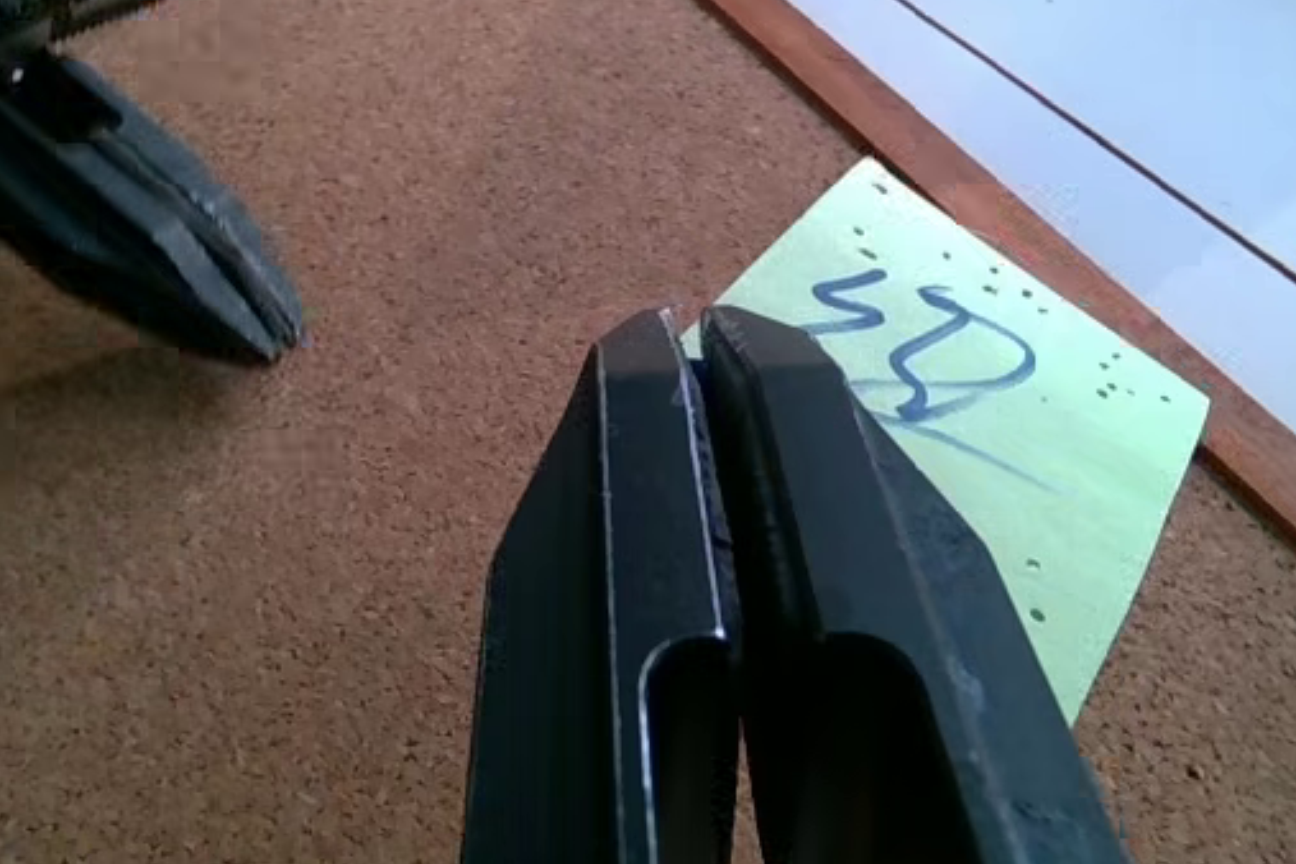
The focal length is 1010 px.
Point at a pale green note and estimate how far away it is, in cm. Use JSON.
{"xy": [1056, 435], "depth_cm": 19.8}
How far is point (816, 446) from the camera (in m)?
0.07
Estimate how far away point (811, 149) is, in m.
0.25
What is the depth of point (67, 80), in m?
0.20
